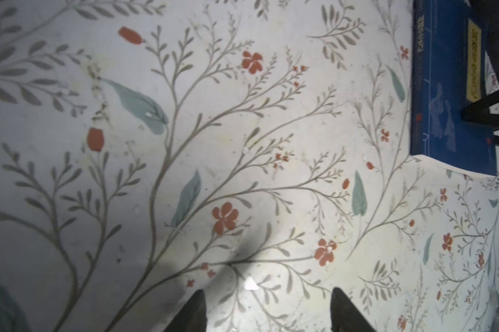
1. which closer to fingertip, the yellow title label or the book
The book
